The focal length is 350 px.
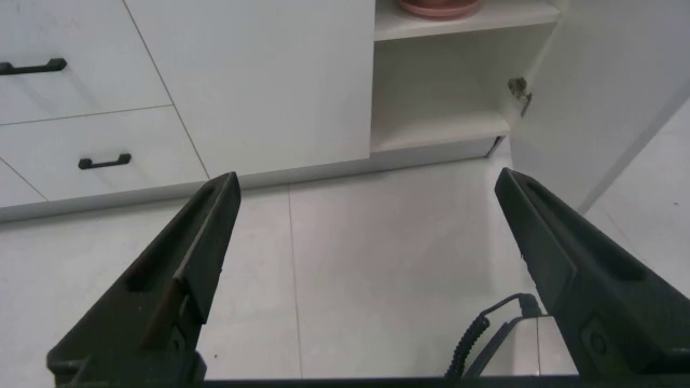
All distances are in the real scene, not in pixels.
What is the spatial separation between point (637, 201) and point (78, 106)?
1.309 meters

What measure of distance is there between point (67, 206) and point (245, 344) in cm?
59.6

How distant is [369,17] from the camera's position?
0.593m

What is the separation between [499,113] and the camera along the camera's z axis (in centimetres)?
85.7

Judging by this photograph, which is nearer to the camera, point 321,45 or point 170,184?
point 321,45

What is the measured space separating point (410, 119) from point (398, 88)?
12.3 cm

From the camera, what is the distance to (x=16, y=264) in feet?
2.663

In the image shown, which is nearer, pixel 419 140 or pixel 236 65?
pixel 236 65

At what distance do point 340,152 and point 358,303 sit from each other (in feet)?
1.113

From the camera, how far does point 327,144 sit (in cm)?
79.3

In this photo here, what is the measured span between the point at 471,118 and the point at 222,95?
0.568 metres

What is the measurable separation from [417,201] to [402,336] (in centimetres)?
35.1

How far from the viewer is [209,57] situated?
598 millimetres

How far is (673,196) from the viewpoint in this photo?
0.927 meters

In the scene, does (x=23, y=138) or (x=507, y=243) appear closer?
(x=23, y=138)

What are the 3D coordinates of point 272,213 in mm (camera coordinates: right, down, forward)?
(-179, 41, 894)

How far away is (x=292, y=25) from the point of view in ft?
1.902

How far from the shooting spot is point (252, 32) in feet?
1.896

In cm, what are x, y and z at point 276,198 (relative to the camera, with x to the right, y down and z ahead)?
(-17.4, 0.3, 92.3)

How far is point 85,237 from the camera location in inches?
33.63

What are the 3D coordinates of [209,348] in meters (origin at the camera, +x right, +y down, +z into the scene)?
(-0.265, 0.301, 0.696)
